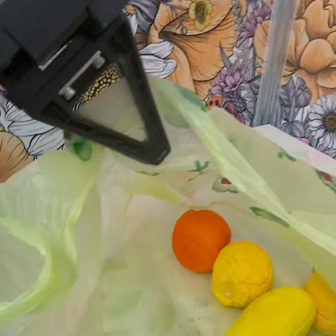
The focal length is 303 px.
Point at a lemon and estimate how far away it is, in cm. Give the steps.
Position in the image: (241, 274)
Edges: (211, 274), (273, 274)
Size in pixels = 273 - 211 = 62 px
Actual size: about 6.7 cm
Depth = focal length * actual size / size in pixels = 303 * 6.7 / 62 = 32.7 cm
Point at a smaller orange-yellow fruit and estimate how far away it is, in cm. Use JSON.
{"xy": [331, 305], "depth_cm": 31.6}
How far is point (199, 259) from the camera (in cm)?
36.4
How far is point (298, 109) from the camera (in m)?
0.781
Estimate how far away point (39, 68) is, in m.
0.133
